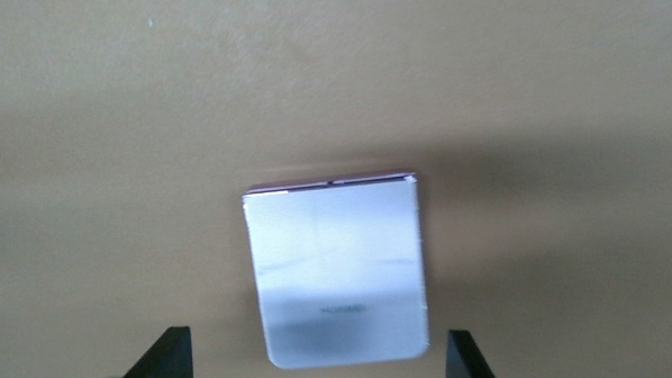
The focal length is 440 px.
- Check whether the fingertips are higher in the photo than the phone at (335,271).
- No.
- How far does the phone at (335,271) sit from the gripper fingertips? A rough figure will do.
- Something like 0.03 meters.
